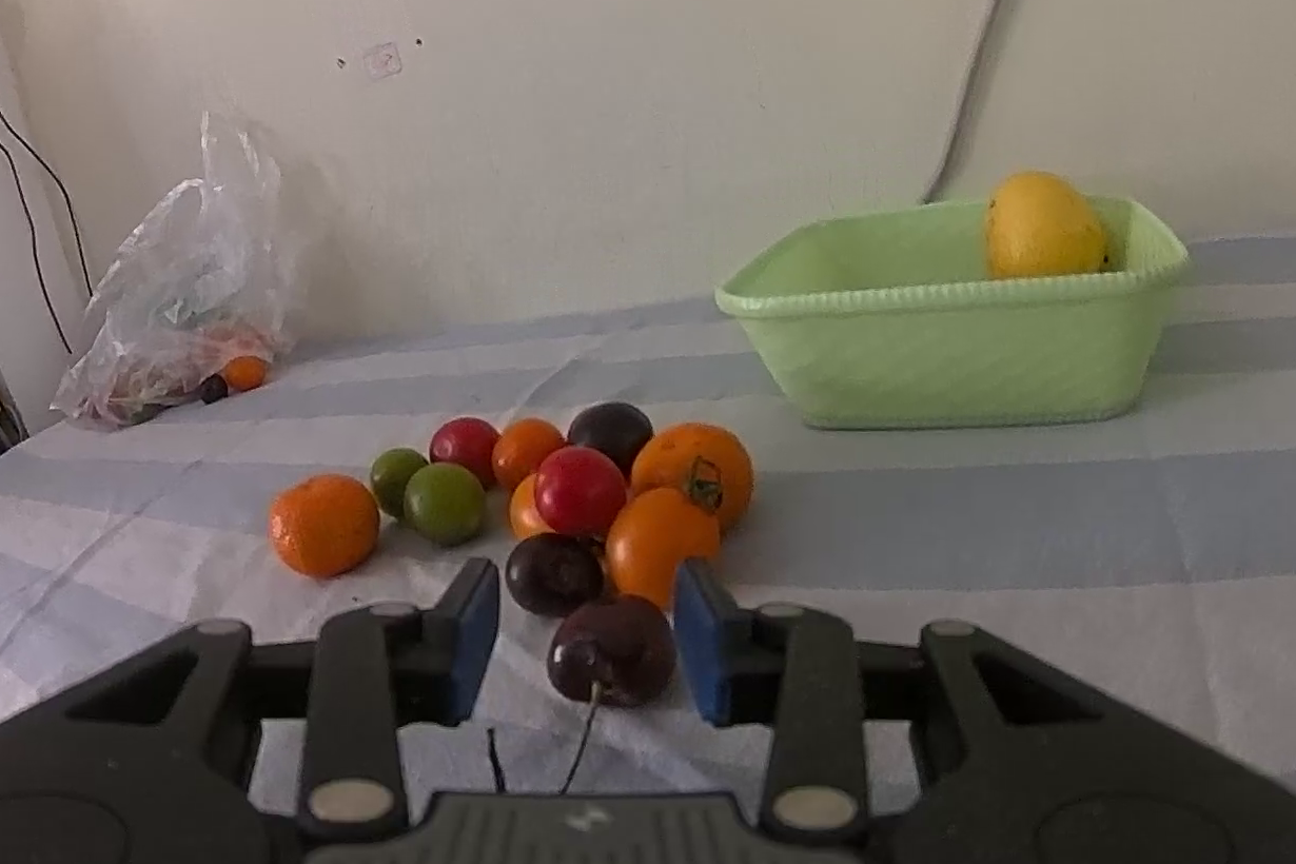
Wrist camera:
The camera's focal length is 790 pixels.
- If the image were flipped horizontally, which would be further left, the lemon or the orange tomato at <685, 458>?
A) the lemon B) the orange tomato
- A) the lemon
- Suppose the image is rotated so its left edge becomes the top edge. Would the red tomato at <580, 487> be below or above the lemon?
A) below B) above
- B) above
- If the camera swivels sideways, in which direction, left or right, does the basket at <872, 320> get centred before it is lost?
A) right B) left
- A) right
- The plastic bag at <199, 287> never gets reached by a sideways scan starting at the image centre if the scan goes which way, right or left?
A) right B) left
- A) right
